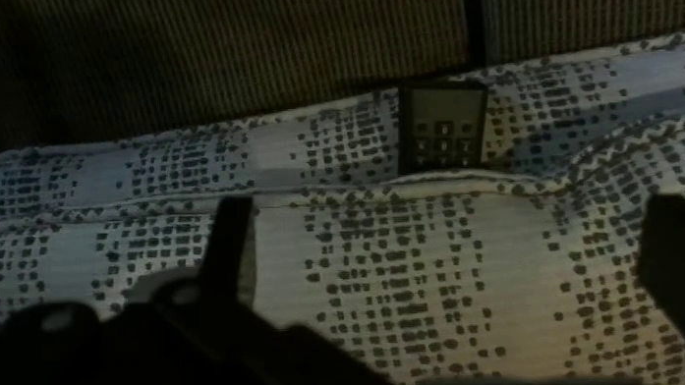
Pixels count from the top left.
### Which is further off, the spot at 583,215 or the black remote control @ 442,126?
The black remote control @ 442,126

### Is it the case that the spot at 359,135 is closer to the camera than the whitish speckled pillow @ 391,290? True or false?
False

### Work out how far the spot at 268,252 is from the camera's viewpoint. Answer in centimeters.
37.2 centimeters

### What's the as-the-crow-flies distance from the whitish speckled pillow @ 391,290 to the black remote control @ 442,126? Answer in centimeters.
11.3 centimeters

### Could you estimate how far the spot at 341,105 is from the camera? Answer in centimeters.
47.7 centimeters

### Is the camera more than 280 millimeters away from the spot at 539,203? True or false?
True

